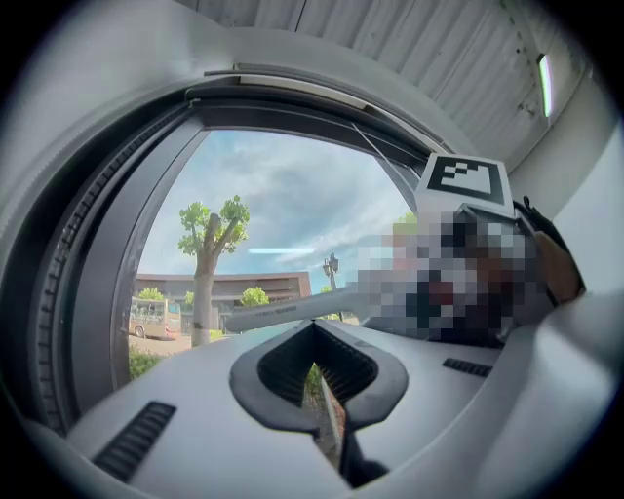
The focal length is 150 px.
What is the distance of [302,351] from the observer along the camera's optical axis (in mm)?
86

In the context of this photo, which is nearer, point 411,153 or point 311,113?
point 311,113

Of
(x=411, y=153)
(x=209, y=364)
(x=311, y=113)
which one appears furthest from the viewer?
(x=411, y=153)

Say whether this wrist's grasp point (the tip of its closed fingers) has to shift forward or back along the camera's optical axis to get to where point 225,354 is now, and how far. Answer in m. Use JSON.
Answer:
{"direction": "back", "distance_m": 0.052}

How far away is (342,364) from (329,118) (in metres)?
0.450

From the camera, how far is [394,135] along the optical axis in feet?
1.180

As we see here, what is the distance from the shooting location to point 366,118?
324 millimetres

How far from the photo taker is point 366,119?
32.5 cm

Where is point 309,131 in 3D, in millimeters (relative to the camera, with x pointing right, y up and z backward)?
(-5, 337, -355)

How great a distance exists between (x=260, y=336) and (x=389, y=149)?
56.9cm

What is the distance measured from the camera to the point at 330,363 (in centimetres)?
8.2

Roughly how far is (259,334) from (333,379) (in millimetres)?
60

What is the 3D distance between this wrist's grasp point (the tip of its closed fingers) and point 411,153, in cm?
58.2

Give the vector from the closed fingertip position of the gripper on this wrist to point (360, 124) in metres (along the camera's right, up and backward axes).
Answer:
(0.127, 0.399, -0.216)

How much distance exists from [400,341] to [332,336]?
1.50 inches

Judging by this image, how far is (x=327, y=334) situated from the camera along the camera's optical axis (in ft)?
0.276

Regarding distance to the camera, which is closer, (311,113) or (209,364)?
(209,364)

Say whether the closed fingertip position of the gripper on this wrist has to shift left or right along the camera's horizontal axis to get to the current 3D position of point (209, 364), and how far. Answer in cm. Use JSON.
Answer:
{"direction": "left", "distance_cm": 5.4}

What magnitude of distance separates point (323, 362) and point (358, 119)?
510mm

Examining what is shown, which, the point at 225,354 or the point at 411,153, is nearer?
the point at 225,354

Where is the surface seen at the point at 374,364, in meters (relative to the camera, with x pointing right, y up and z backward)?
(0.028, -0.051, -0.052)

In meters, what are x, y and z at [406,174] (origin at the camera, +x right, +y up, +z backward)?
(0.378, 0.296, -0.494)

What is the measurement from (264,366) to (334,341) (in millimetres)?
41

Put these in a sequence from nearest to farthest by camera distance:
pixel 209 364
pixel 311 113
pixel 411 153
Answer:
1. pixel 209 364
2. pixel 311 113
3. pixel 411 153

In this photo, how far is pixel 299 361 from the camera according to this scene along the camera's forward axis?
8.3 cm

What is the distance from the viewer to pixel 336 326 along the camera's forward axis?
0.304 ft

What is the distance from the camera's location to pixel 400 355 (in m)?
0.055
